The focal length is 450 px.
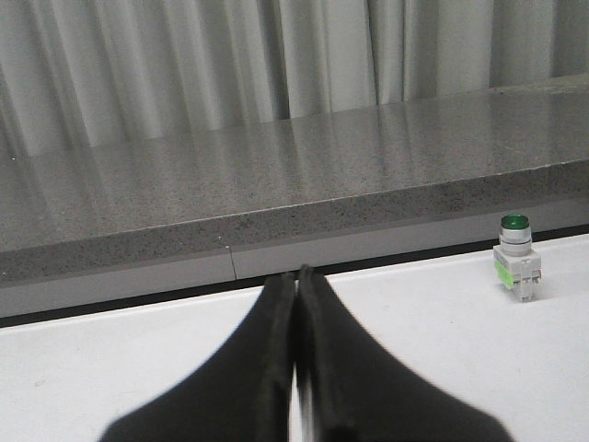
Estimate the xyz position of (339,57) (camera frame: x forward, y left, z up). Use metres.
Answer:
(1.070, -0.104, 0.338)

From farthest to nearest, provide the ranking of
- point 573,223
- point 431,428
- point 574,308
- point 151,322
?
point 573,223 > point 151,322 > point 574,308 > point 431,428

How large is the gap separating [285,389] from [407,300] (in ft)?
1.350

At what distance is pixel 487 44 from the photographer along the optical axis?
109.9cm

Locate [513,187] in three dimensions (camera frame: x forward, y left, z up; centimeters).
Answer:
(51.4, -24.7, 1.5)

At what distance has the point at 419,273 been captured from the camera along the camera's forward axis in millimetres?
518

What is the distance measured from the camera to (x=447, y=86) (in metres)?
1.158

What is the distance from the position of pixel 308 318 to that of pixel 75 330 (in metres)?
0.497

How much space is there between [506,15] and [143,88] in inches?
35.53

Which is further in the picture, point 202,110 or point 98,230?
point 202,110

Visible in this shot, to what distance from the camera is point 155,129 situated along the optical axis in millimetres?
1099

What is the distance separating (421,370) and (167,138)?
0.872 metres

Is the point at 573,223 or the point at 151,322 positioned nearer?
the point at 151,322

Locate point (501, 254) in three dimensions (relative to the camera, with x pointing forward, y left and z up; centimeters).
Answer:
(44.3, -20.1, -5.3)

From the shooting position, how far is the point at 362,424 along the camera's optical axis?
6.0cm

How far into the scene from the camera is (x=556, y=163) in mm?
513

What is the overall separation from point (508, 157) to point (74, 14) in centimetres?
95.4

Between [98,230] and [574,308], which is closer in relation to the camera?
[574,308]

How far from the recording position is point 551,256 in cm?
51.3

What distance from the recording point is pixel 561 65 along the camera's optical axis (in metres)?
1.150

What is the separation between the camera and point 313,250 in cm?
54.0

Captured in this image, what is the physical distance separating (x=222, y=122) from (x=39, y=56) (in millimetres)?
443

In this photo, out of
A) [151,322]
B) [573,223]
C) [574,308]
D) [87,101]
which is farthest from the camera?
[87,101]
